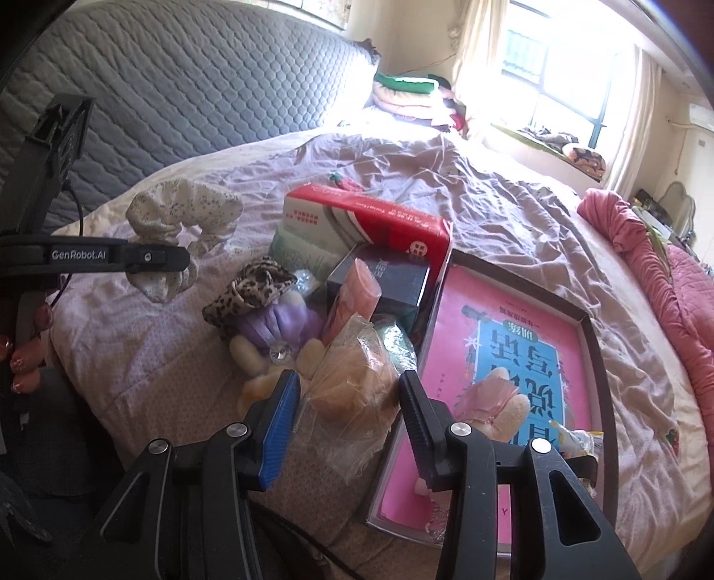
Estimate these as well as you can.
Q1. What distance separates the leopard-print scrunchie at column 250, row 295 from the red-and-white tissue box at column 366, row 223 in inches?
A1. Estimated: 5 inches.

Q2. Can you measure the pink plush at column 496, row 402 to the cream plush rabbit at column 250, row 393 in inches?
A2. ~6 inches

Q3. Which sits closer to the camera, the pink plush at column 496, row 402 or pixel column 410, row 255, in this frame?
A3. It's the pink plush at column 496, row 402.

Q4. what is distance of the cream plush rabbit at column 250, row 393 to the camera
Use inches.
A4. It's 6 inches away.

